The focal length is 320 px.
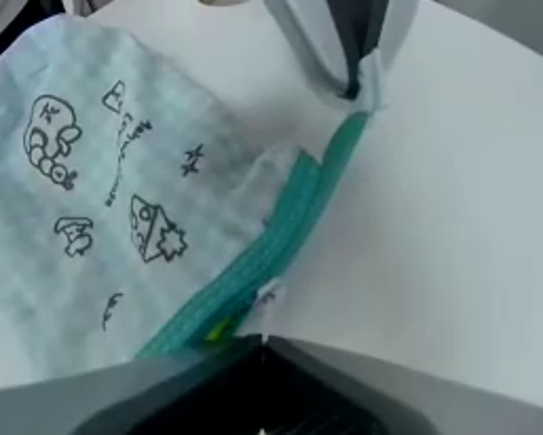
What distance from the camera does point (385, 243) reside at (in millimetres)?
132

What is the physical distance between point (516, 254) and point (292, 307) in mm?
104

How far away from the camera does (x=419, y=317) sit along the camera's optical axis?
11.9 cm

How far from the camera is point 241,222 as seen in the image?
125 millimetres

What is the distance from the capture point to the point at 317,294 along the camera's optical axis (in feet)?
0.414

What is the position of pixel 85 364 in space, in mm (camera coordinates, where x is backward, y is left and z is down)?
(-134, 88, 72)

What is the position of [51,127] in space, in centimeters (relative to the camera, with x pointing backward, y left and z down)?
(-14.8, 12.0, -4.7)

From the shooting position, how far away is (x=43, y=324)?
5.04 inches

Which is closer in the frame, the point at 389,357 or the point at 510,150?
the point at 389,357

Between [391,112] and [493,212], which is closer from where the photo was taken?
[493,212]

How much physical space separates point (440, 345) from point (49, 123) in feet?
0.708

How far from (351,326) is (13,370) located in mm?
159

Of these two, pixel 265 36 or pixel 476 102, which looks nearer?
pixel 476 102

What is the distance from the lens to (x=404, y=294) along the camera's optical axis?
123 mm

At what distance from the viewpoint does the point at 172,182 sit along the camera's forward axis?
5.27 inches

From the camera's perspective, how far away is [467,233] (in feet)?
0.427

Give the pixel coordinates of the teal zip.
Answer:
[296, 205]

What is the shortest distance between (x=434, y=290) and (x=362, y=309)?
3.1 centimetres
